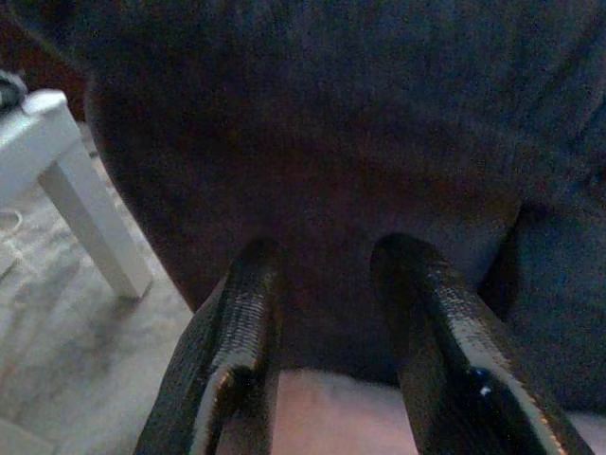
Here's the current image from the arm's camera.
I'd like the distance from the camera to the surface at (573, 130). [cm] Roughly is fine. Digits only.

10

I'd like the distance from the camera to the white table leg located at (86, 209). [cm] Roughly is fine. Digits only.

52

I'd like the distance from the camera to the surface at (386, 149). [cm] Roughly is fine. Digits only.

11

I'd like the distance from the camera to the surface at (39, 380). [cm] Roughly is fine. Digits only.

58

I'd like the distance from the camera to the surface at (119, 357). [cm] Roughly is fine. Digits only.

61

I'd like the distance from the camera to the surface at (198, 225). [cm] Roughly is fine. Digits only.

22

